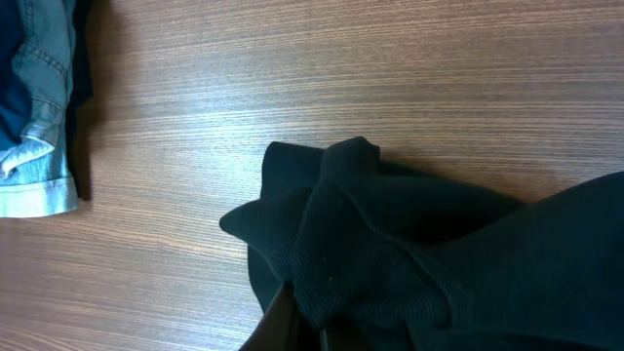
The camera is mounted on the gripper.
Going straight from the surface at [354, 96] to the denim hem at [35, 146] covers 31.3 cm.
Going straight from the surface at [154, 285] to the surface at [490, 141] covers 33.5 cm.
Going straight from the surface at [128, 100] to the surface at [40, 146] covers 9.2 cm.
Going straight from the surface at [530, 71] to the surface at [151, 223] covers 35.9 cm.
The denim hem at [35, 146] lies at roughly 30.8 cm from the camera.
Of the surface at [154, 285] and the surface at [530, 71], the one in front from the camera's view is the surface at [530, 71].
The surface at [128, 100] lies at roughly 32.8 cm from the camera.
